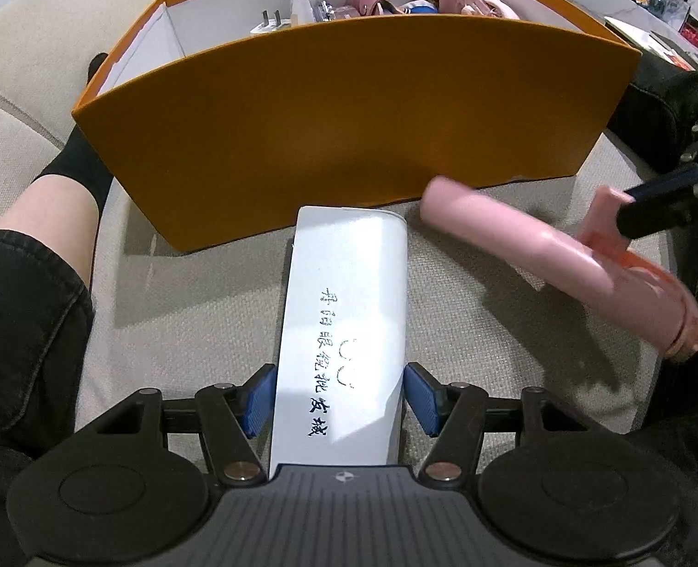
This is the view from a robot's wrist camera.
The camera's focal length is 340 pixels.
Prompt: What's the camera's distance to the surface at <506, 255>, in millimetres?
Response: 150 millimetres

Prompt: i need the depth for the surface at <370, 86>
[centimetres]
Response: 12.7 centimetres

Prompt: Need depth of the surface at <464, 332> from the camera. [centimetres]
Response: 17.2 centimetres

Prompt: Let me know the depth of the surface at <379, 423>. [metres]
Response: 0.120 metres

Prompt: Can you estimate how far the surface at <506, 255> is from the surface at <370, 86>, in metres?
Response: 0.098 metres

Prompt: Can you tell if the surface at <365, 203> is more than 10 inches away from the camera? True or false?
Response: False

